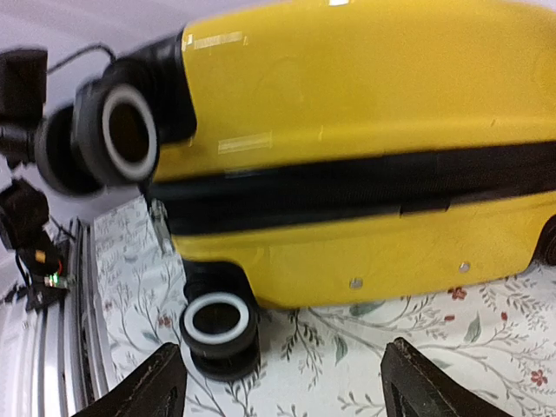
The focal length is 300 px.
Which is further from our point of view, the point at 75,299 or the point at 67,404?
the point at 75,299

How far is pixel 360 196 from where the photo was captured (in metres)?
0.16

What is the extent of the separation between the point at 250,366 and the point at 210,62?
7.79 inches

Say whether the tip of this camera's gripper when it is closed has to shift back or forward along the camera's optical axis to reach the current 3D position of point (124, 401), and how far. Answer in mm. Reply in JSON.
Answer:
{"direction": "back", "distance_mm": 37}

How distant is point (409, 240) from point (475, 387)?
0.381 ft

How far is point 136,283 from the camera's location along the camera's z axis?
323 mm

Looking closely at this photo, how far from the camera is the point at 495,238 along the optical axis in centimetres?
17.2

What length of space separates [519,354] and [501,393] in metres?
0.04

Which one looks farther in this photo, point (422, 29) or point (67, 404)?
point (67, 404)

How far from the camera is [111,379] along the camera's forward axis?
201 mm

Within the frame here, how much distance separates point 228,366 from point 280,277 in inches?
2.94

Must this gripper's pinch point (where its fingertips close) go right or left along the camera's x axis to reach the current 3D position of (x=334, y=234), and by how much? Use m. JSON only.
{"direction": "right", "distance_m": 0.032}

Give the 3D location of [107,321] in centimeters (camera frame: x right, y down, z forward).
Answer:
(-18.8, 12.5, 26.9)

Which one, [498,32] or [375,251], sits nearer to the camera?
[498,32]

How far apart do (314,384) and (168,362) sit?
138 millimetres

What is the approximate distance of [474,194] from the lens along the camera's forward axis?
15.0 centimetres

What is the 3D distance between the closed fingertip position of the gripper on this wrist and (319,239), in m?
0.10

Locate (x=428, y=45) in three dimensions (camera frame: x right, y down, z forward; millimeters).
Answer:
(75, -82, 121)

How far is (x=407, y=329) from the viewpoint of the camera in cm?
20.3

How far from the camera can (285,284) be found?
0.21 m

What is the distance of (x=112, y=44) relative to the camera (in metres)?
0.50

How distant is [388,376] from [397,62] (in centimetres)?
14.0

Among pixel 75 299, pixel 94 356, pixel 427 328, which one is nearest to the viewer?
pixel 427 328

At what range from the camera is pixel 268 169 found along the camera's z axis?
0.17m

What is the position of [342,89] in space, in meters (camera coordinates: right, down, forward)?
(0.032, -0.059, 0.140)

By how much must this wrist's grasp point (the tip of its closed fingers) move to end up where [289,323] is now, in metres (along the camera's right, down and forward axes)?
(0.007, 0.046, 0.143)

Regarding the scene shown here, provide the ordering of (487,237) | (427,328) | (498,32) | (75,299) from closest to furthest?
1. (498,32)
2. (487,237)
3. (427,328)
4. (75,299)
